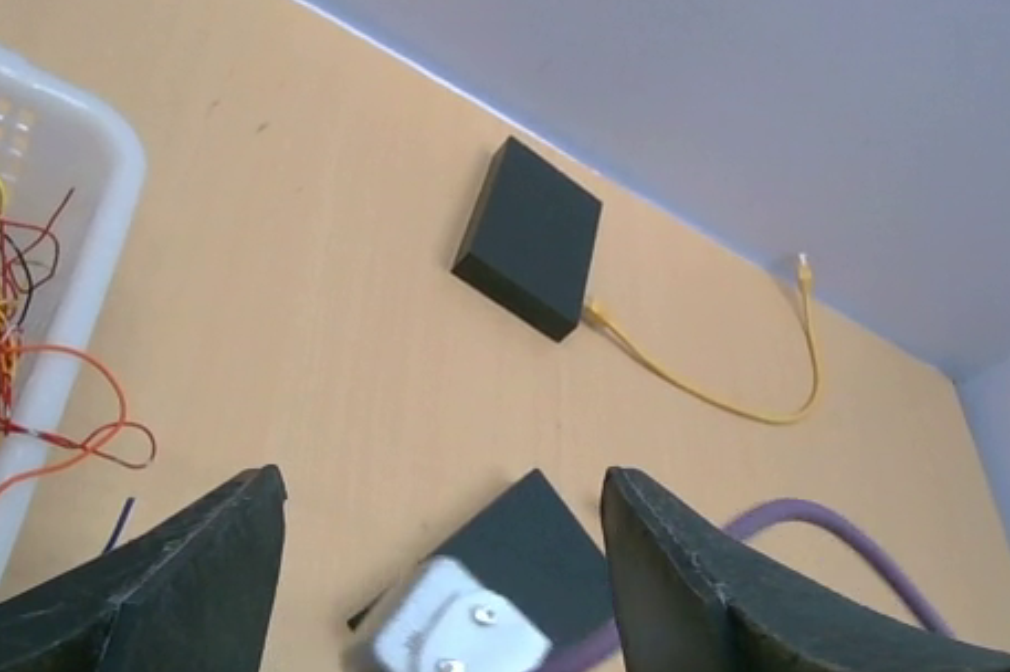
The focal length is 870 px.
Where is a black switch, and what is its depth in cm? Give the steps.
Pixel: (527, 248)
Edge pixels: (478, 202), (587, 273)
Span in pixels = sqrt((587 - 478)**2 + (273 - 202)**2) = 130 px
Real span ~ 10.1 cm
Depth = focal length * real span / span in pixels = 870 * 10.1 / 130 = 67.6 cm
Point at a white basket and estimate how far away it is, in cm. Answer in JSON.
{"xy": [36, 131], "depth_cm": 37.7}
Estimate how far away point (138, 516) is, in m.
0.410
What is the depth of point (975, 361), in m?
1.005
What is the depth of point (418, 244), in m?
0.612
